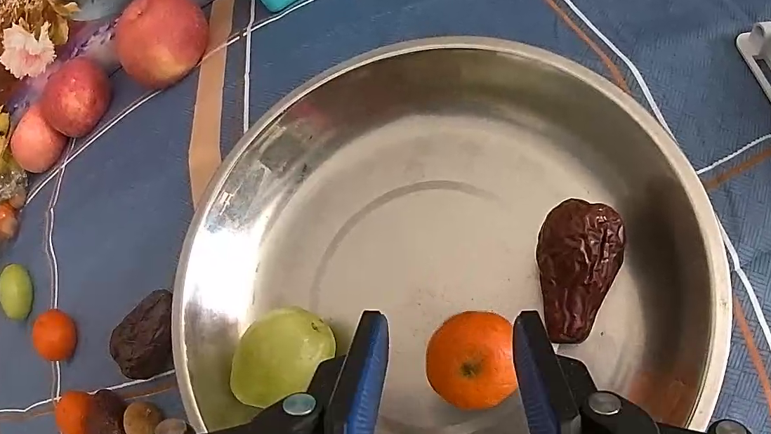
Give the horizontal direction the wrinkled dried date has to move in to be centred in the image.
left
Toward the orange seen at column 472, row 368, does the wrinkled dried date need to move up or down in the image?
down
